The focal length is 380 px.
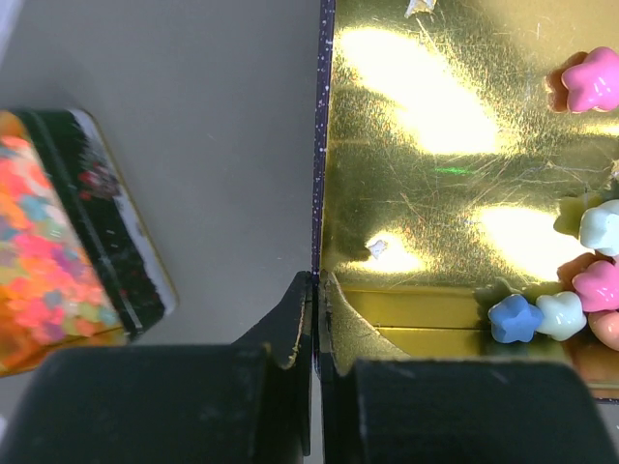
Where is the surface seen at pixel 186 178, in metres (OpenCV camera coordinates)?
(-0.092, -0.039, 0.270)

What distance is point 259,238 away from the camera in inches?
10.55

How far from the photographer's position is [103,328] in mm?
323

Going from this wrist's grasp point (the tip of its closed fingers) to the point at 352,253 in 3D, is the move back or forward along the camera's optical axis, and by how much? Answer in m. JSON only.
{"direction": "forward", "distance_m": 0.062}

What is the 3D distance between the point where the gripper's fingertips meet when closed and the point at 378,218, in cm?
7.0

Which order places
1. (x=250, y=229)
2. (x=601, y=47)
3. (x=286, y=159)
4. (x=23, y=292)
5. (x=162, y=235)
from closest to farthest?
(x=601, y=47), (x=286, y=159), (x=250, y=229), (x=162, y=235), (x=23, y=292)

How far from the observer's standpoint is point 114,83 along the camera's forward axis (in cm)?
26.4

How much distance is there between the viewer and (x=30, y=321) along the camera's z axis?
33.9cm

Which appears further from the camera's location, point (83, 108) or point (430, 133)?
point (83, 108)

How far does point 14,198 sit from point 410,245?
30.5 centimetres

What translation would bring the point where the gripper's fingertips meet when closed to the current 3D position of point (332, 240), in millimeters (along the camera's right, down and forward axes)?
(9, -15, 60)

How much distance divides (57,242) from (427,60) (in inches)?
11.94

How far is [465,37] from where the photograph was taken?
0.172m

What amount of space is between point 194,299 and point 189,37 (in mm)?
188

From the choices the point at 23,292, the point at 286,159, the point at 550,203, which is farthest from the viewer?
the point at 23,292

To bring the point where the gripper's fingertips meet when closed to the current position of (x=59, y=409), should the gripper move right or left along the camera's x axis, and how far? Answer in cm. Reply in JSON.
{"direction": "left", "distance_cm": 2.2}

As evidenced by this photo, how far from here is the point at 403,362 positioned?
0.033m

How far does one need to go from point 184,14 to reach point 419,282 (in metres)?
0.221

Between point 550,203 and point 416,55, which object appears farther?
point 550,203

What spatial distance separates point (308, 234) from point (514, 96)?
14.3cm

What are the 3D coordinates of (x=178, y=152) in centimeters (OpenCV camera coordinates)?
(-9.6, -5.7, 26.6)

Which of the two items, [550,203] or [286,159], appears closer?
[550,203]

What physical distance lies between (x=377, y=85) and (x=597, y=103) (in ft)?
0.335

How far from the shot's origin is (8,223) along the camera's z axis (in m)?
0.306

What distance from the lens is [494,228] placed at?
8.00 inches

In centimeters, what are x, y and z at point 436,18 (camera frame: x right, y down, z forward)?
(5.6, -9.7, 17.0)

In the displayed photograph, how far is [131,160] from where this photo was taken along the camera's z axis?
27.9 cm
